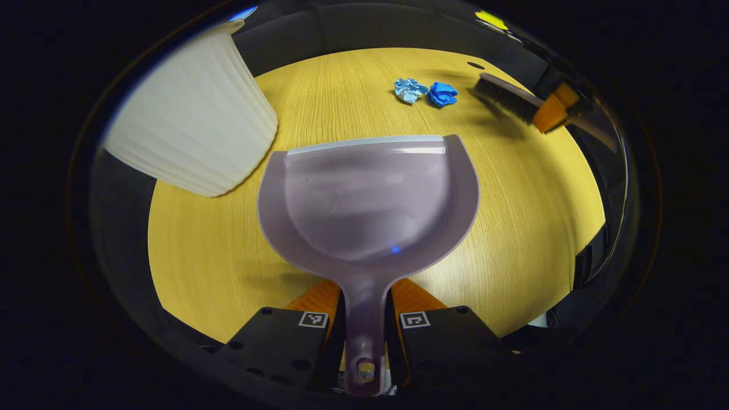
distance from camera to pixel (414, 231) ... 6 inches
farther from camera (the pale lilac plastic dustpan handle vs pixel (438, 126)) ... Pixel (438, 126)
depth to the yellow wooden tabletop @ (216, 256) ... 6 inches
